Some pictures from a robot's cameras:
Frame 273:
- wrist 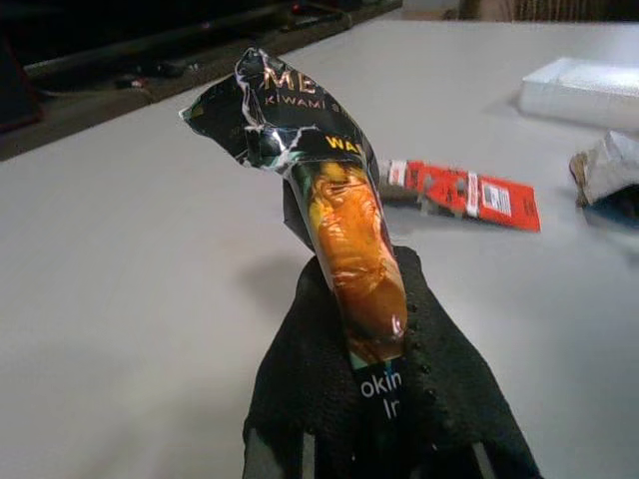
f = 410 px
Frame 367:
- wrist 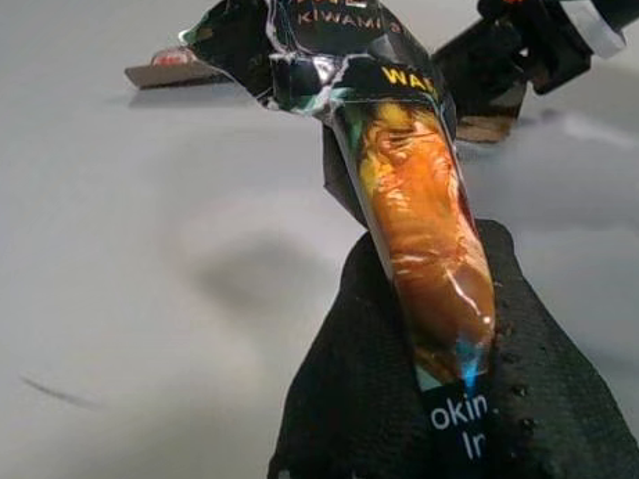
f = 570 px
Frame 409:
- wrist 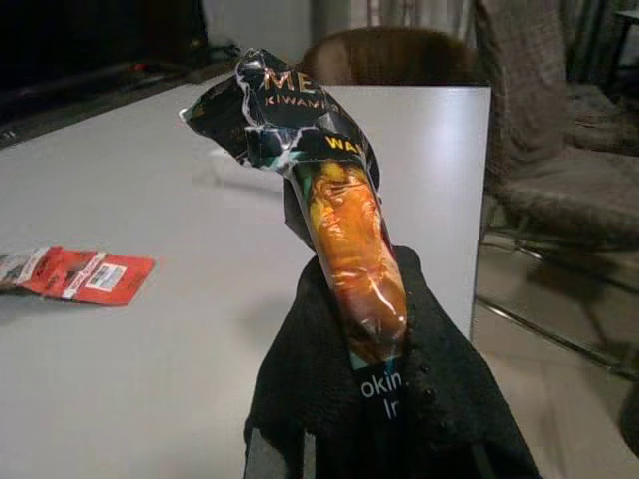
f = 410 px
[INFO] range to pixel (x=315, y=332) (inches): 2.7
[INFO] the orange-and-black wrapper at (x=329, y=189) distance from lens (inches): 3.0
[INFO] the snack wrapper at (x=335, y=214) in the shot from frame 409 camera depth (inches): 2.9
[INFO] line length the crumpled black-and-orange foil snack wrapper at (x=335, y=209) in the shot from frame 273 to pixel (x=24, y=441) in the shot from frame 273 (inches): 6.9
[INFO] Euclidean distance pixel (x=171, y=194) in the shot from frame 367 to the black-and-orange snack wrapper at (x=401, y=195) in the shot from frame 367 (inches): 8.7
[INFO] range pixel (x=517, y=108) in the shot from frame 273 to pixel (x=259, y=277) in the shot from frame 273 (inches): 12.8
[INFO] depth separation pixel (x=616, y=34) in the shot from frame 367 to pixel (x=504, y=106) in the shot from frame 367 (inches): 2.1
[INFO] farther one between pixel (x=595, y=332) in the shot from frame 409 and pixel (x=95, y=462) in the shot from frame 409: pixel (x=595, y=332) in the shot from frame 409
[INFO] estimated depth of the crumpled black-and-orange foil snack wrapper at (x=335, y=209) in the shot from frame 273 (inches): 2.7
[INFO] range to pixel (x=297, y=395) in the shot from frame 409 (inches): 2.4
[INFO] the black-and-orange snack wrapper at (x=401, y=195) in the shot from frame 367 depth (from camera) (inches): 2.7
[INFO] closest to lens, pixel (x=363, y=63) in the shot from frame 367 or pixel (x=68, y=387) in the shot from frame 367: pixel (x=363, y=63) in the shot from frame 367
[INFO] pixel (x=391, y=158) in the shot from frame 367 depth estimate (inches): 2.8
